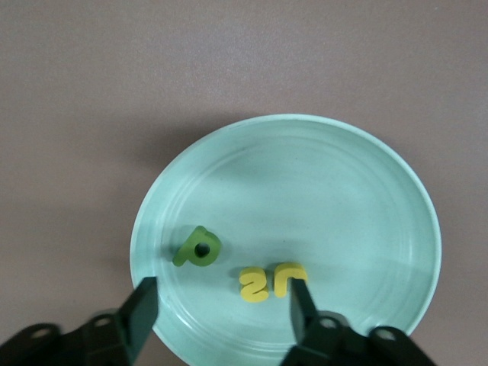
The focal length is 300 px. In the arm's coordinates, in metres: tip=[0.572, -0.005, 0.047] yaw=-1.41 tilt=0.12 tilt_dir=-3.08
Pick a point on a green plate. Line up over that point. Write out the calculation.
Green plate: pixel (306, 190)
Where the gripper would land: (230, 254)
Gap right in the picture ~ 0.051 m
Gap up in the picture ~ 0.046 m
Picture right, in the arm's axes = (cos(yaw), sin(yaw)) = (cos(-1.41), sin(-1.41)) = (0.160, -0.987)
Picture up, in the arm's axes = (-sin(yaw), cos(yaw)) = (0.987, 0.160)
Move = gap right * picture right + gap up * picture up = 0.051 * (0.160, -0.987) + 0.046 * (0.987, 0.160) = (0.054, -0.043) m
New position = tip + move = (0.572, -0.005) + (0.054, -0.043) = (0.626, -0.048) m
Length of the move = sqrt(0.054**2 + (-0.043)**2) = 0.069 m
Lined up to begin with (within 0.02 m)? 0.069 >= 0.02, so no
